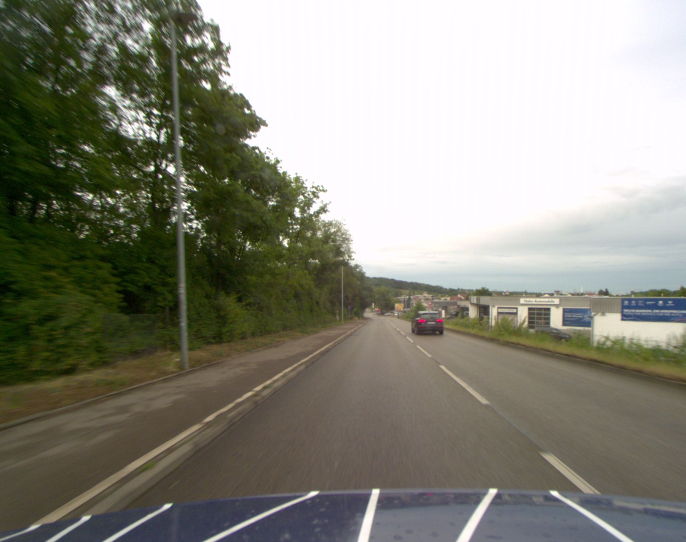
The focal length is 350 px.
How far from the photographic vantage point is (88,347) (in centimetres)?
800

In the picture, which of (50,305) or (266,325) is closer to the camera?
(50,305)

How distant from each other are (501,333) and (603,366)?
992 centimetres

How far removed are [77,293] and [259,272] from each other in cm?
1013

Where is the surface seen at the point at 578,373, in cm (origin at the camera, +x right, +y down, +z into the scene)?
(611, 262, 813)

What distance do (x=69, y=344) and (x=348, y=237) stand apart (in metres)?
44.2

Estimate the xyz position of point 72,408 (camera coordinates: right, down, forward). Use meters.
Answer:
(-4.19, 2.17, 5.64)

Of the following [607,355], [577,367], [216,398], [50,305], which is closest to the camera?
[216,398]

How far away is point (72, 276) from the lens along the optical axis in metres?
8.35

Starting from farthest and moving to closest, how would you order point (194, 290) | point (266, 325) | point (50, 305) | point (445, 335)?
1. point (445, 335)
2. point (266, 325)
3. point (194, 290)
4. point (50, 305)

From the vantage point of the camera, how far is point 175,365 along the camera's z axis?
8939 mm

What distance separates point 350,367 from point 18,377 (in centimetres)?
721

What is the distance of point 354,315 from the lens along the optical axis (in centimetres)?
7266

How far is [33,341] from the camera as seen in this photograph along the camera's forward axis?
263 inches

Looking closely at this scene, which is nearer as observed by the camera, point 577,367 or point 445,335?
point 577,367

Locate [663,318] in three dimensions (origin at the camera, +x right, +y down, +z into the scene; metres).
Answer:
(26.75, 3.85, 26.00)

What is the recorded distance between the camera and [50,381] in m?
7.04

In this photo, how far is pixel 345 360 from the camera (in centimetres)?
1200

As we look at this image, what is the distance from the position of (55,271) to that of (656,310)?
123 ft

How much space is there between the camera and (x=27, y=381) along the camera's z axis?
6.72 meters

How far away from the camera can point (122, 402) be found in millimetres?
6185

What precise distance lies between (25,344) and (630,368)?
12472 millimetres

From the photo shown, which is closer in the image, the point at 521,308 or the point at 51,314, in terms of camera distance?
the point at 51,314
